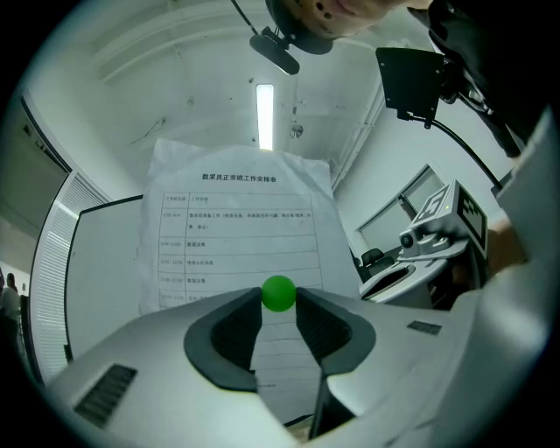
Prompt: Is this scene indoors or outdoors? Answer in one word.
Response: Indoors

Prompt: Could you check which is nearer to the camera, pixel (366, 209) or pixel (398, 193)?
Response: pixel (398, 193)

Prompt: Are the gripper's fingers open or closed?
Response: Closed or nearly closed

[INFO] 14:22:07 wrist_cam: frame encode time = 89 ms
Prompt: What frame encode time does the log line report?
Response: The log line reports a frame encode time of 89 ms.

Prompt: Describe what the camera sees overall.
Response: A fisheye view shows a white room with a bright strip light on the ceiling. A printed page with a table of Chinese text is held up in front of dark gripper fingers, with a green ball-like shape where their tips meet. Part of a person and some equipment can be seen around the edges.

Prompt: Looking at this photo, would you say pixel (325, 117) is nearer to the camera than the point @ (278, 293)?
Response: no

